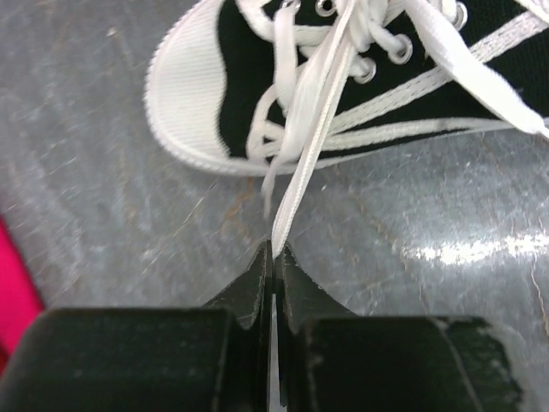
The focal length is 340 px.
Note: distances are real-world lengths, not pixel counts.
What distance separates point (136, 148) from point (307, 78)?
0.451 feet

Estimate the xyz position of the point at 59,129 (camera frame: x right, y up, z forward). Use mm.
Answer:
(-151, 53, 228)

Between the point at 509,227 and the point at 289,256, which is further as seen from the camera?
the point at 509,227

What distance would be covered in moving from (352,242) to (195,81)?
112 millimetres

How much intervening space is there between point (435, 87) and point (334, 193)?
85 millimetres

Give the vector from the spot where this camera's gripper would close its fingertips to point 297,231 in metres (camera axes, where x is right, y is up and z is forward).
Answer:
(0.011, 0.005, 0.037)

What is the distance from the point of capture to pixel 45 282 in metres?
0.24

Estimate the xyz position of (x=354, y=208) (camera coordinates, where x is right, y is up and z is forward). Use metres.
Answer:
(0.039, 0.000, 0.177)

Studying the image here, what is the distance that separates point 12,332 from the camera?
0.761 ft

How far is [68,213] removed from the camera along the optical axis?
0.23 metres

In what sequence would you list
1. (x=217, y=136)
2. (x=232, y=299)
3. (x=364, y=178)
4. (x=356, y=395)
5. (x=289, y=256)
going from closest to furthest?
(x=356, y=395)
(x=232, y=299)
(x=289, y=256)
(x=217, y=136)
(x=364, y=178)

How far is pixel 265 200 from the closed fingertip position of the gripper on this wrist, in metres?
0.04

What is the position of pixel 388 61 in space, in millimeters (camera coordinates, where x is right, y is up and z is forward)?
(35, 47, 108)

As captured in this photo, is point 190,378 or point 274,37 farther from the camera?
point 274,37

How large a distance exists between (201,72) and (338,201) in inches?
3.66

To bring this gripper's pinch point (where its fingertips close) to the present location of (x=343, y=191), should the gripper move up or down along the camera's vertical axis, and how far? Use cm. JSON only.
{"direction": "up", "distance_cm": 2.7}

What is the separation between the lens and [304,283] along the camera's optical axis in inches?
3.87

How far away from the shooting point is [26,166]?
0.782ft

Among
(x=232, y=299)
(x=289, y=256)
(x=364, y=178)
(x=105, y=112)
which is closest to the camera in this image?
(x=232, y=299)

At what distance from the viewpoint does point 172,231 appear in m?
0.21

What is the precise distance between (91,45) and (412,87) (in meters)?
0.21

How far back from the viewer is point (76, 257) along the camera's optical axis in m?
0.23

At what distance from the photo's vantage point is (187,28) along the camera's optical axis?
0.513 ft

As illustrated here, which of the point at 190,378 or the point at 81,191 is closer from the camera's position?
the point at 190,378

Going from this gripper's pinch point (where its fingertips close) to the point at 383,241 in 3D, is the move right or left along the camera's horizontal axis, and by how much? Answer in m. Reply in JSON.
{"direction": "right", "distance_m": 0.056}

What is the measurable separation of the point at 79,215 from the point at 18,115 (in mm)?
87

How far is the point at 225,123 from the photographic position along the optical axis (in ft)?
0.50
